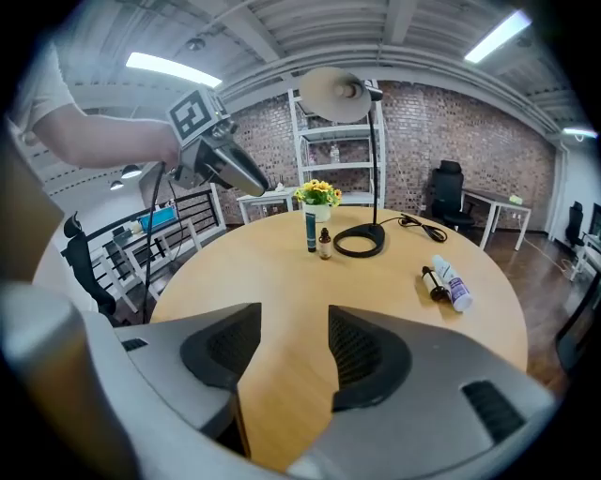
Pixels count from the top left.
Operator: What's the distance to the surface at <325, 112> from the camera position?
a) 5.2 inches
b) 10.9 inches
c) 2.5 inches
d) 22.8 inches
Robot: b)
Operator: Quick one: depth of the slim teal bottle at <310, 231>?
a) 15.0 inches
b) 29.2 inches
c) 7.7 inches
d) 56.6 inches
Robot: a)
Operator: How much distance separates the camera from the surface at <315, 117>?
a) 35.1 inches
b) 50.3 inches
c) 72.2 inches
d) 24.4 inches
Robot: c)
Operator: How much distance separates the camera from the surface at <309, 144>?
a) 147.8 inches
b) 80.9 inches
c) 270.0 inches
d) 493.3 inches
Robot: b)
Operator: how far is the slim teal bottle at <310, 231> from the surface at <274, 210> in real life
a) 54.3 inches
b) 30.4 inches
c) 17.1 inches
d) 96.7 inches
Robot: d)
